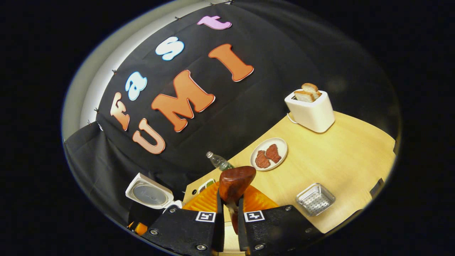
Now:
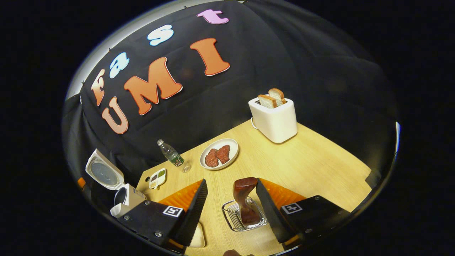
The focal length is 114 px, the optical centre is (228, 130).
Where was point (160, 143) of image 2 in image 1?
[209, 155]
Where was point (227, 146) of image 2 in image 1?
[274, 145]
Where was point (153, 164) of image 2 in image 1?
[196, 176]
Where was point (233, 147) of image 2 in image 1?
[280, 144]
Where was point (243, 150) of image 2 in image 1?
[291, 146]
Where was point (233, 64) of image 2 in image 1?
[256, 66]
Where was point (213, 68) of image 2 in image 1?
[239, 73]
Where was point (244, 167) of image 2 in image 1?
[297, 161]
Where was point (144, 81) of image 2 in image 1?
[172, 98]
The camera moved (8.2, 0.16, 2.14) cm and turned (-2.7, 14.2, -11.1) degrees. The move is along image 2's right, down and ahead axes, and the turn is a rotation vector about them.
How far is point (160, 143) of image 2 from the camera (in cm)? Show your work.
In image 1: (209, 155)
Lens distortion: too large to triangulate
Depth by eye ≈ 44.8 cm
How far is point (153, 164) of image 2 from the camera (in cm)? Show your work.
In image 1: (196, 176)
Lens distortion: too large to triangulate
Depth by eye ≈ 77.5 cm
